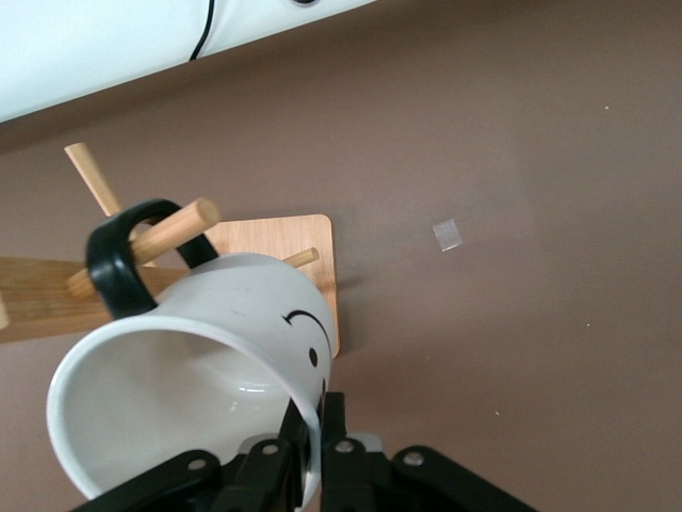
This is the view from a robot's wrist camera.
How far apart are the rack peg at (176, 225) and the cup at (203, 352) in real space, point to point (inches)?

About 3.7 in.

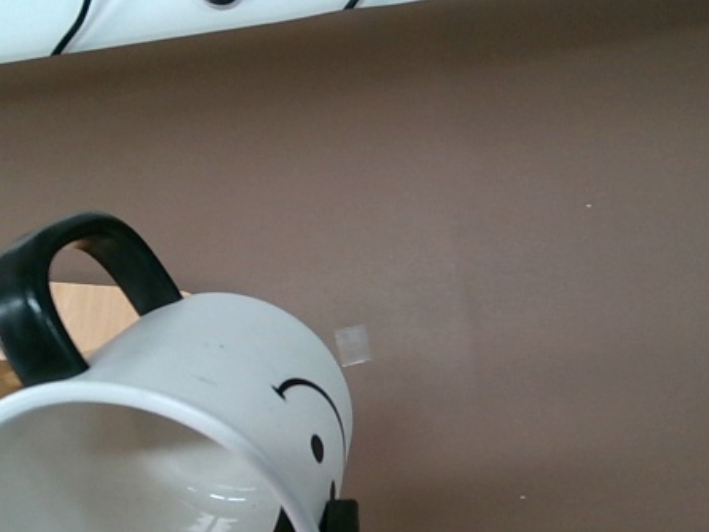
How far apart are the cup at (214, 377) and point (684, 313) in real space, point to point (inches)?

About 17.3 in.

